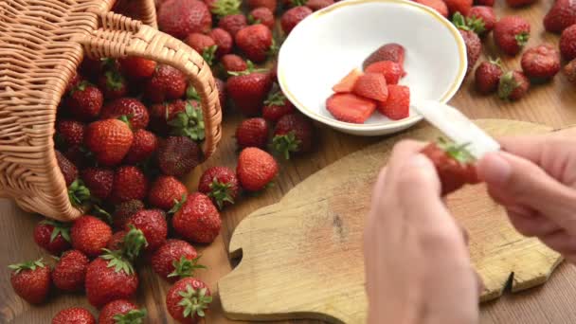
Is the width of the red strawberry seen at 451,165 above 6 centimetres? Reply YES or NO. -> NO
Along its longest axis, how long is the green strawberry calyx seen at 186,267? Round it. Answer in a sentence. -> The overall length of the green strawberry calyx seen at 186,267 works out to 3 centimetres.
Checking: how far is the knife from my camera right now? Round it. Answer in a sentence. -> From where the picture was taken, the knife is about 59 centimetres away.
